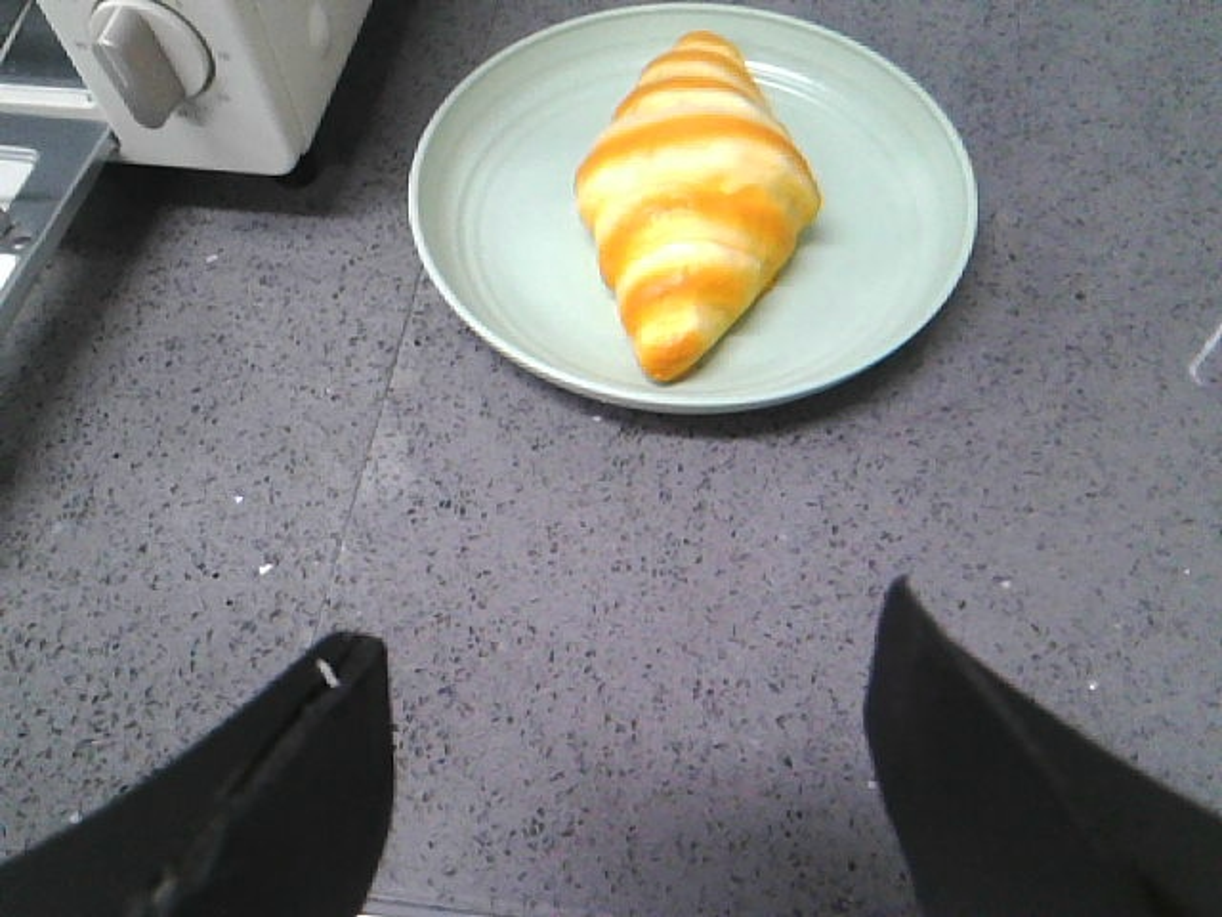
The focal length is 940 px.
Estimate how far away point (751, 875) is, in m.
0.238
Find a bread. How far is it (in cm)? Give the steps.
Position in the image: (697, 191)
Edge pixels: (608, 283), (770, 110)
Span in the image = sqrt((770 - 608)^2 + (283 - 110)^2) = 237 px
Real span: about 7.9 cm
Distance = focal length * real span / span in the image = 940 * 7.9 / 237 = 31.3 cm
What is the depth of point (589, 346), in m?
0.321
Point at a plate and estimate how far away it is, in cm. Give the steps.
Position in the image: (503, 239)
Edge pixels: (409, 208), (976, 208)
Span in the image = 976 - 409 = 567 px
Real span: about 19.3 cm
Distance = focal length * real span / span in the image = 940 * 19.3 / 567 = 32.0 cm
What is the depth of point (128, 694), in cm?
26.6
